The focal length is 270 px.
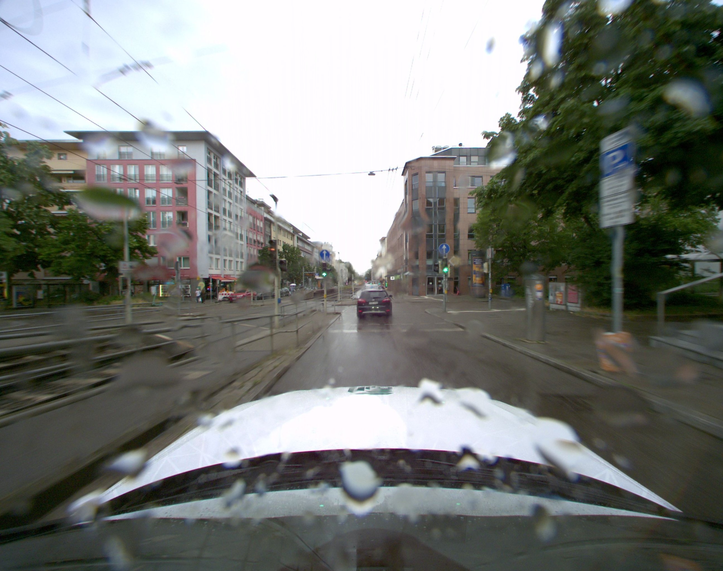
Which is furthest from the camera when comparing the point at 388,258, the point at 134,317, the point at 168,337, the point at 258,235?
the point at 388,258

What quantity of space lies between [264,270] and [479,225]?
35069 mm

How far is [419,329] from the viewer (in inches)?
383

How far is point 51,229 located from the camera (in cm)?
3020

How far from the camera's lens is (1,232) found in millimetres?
15793

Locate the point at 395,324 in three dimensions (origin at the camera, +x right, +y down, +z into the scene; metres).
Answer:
(1.16, 1.63, 10.91)

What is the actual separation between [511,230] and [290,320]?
856 inches

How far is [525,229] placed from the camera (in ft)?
79.1

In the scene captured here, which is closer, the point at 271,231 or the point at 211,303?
the point at 211,303

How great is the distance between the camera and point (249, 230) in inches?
1939

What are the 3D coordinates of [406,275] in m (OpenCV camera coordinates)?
(5.78, -1.20, 39.20)

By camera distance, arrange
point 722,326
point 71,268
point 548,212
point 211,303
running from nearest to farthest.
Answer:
1. point 722,326
2. point 548,212
3. point 71,268
4. point 211,303

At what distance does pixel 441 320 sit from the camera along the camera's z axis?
39.4 ft

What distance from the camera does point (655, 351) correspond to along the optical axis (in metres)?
5.35

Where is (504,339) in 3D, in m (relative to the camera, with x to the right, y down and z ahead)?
(3.59, 1.43, 7.02)

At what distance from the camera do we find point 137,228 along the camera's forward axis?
26.7 m

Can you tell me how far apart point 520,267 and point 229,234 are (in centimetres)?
3963

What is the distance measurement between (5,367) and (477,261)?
95.1 ft

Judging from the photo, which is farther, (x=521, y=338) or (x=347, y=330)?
(x=347, y=330)

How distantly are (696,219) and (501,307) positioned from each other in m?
24.4

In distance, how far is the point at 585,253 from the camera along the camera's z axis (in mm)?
11358

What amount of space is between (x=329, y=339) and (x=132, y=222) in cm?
3038

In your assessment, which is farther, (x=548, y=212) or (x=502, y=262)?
(x=502, y=262)
